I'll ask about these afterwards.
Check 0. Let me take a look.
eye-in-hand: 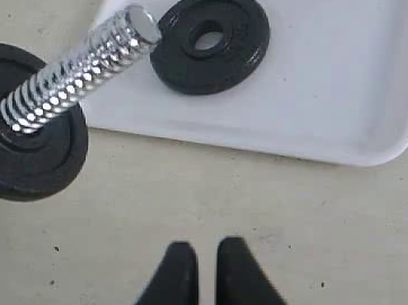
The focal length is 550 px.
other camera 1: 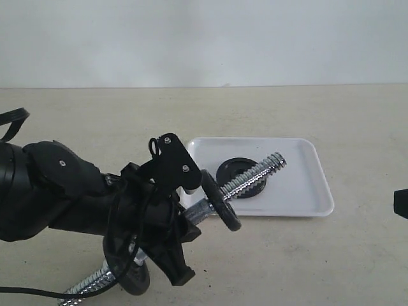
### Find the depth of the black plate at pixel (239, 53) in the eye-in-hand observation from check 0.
39.0 cm

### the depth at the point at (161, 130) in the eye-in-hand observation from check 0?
39.2 cm

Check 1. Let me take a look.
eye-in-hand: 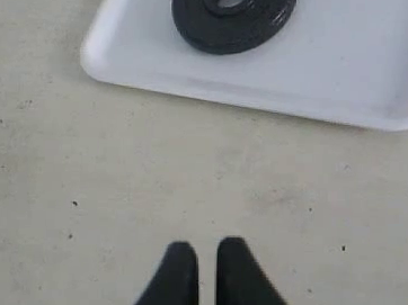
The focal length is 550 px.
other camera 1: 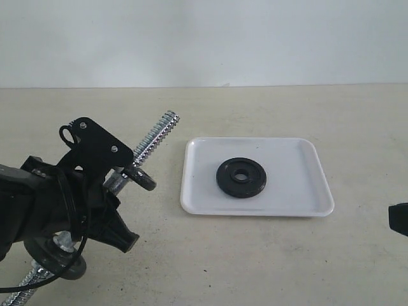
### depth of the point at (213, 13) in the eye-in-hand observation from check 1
39.3 cm

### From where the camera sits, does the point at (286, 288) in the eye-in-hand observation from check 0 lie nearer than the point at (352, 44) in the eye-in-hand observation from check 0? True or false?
true

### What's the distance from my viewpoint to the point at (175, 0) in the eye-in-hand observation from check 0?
45.1 cm

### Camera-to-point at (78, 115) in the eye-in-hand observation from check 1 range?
41.1 cm

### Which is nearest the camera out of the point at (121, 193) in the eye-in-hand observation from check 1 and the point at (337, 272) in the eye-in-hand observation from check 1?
the point at (337, 272) in the eye-in-hand observation from check 1

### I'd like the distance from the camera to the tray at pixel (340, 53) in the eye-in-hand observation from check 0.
37.9 cm

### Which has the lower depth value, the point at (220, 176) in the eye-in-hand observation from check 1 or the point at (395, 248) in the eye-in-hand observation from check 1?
the point at (395, 248) in the eye-in-hand observation from check 1

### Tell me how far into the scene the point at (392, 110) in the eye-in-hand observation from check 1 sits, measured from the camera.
33.3 cm

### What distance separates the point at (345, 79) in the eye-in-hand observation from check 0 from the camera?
36.9 cm

